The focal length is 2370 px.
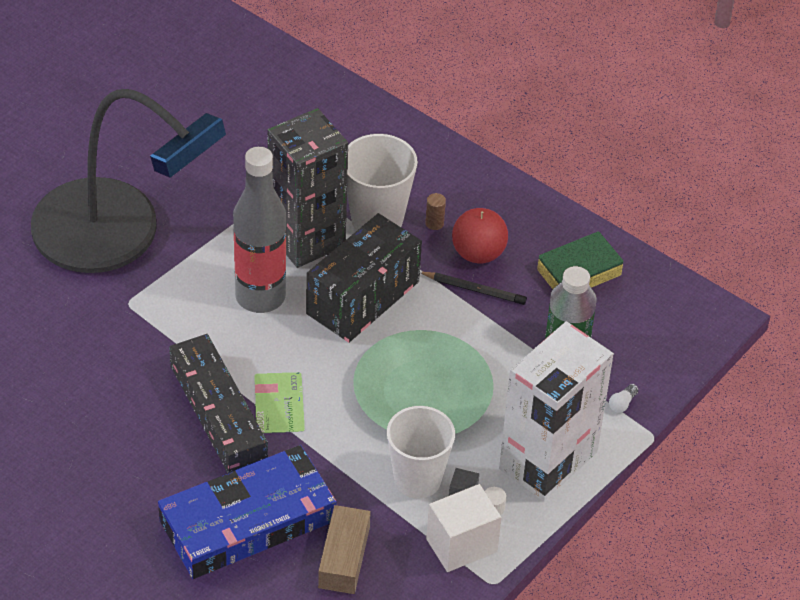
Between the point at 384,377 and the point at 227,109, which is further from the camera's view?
the point at 227,109

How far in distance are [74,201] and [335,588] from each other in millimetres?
635

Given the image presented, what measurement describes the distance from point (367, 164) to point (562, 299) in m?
0.331

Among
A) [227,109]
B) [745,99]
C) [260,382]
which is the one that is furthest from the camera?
[745,99]

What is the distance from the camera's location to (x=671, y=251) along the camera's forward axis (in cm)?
382.4

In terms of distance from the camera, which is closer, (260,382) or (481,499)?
(481,499)

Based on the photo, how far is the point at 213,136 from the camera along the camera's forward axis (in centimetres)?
261.6

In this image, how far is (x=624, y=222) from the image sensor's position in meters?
3.863

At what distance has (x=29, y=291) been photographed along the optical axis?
2797 mm

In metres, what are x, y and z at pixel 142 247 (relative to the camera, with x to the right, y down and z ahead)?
(-0.307, -0.063, 2.831)

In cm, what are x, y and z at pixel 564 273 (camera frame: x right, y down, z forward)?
(18.6, -3.0, 267.9)

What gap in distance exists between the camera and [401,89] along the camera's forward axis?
13.284 feet

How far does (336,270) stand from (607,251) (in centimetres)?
33.7

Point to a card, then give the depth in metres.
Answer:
(279, 402), 2.699 metres

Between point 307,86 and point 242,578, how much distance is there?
30.03 inches

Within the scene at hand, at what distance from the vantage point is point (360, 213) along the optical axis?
2.841 m

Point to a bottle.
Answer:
(259, 238)

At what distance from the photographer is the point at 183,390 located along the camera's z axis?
2705mm

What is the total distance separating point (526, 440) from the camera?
2.574m
